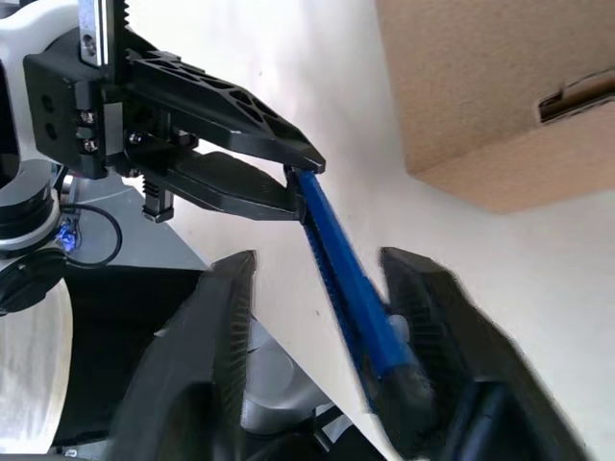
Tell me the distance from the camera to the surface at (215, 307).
7.1 centimeters
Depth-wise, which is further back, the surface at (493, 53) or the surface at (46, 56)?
the surface at (46, 56)
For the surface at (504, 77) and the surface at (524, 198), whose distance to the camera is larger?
the surface at (524, 198)
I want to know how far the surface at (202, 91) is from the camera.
12.0 centimeters
